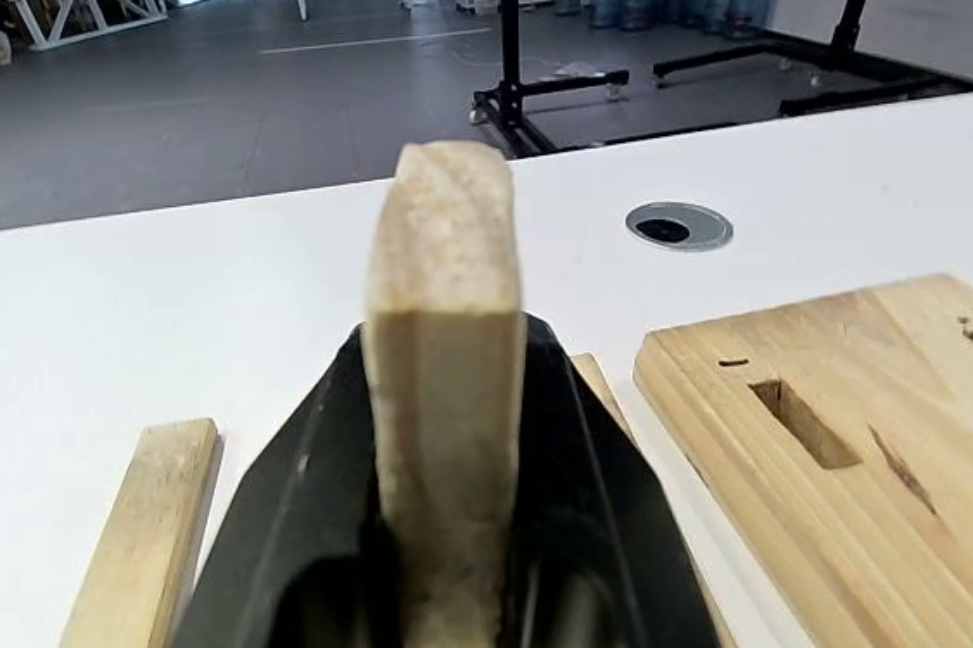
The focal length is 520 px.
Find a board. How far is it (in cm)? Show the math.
Pixel: (139, 576)
Endpoints: (105, 525), (188, 555)
Apparent size = √((188 - 105)² + (555 - 525)²) = 88 px
Real size ≈ 2.5 cm
Depth = focal length · real size / apparent size = 520 · 2.5 / 88 = 14.8 cm
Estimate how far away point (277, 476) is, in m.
0.061
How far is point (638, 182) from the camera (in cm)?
34.5
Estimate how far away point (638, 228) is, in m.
0.298
